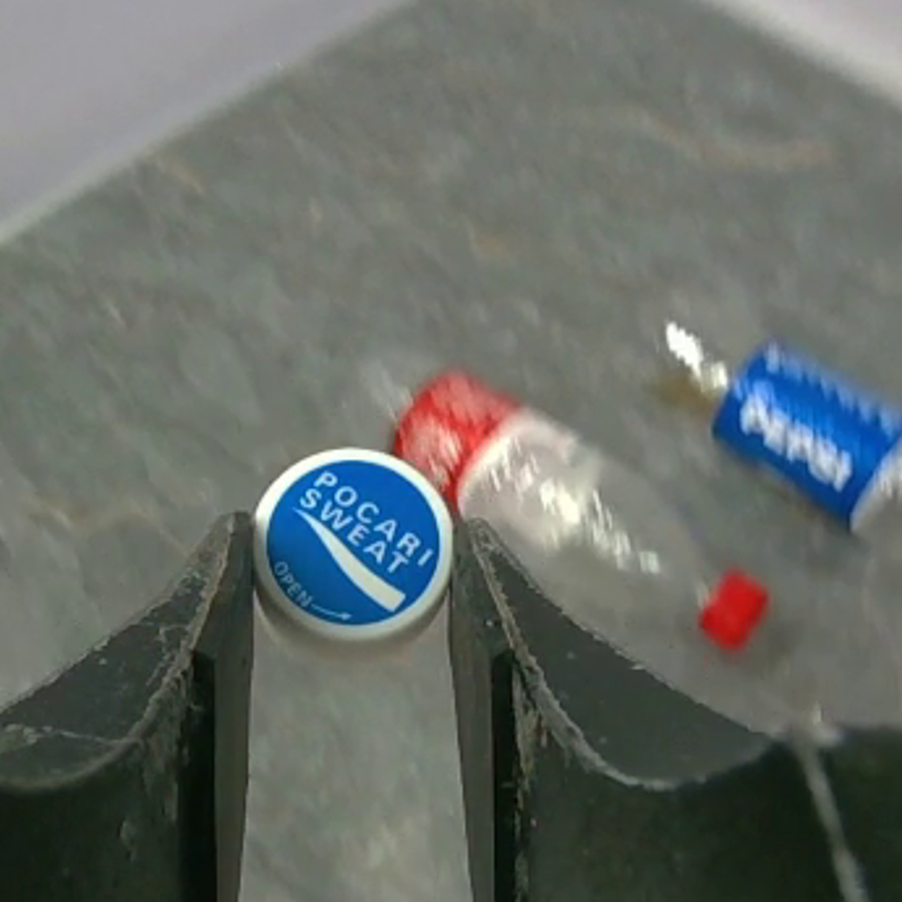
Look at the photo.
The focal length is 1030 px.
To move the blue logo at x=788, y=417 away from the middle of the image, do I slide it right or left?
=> right
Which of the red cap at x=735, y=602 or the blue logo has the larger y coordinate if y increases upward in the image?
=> the blue logo
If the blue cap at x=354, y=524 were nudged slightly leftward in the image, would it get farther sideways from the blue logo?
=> yes
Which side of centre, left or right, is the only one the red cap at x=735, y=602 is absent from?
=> left
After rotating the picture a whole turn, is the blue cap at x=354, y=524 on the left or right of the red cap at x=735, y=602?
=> left
